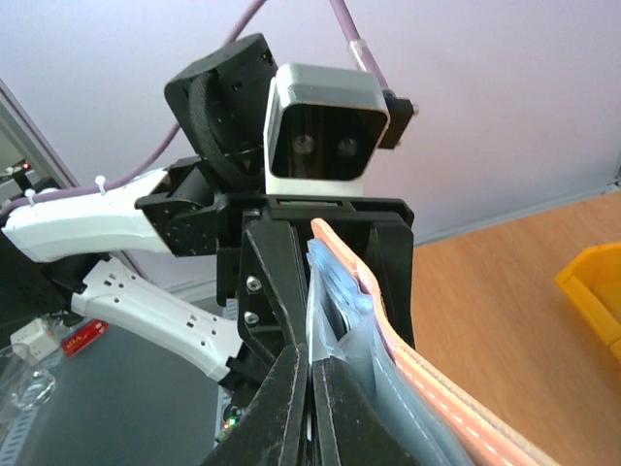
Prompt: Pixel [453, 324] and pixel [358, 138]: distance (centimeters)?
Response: Approximately 51.7 cm.

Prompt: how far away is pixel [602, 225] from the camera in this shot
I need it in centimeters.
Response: 66.1 cm from the camera.

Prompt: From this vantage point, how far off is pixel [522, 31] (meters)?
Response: Pixel [522, 31] sits about 0.589 m away.

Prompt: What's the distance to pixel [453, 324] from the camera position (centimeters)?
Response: It's roughly 59.0 cm from the lens.

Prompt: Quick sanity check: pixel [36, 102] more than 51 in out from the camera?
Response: No

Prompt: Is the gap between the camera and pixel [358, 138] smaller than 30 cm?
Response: Yes

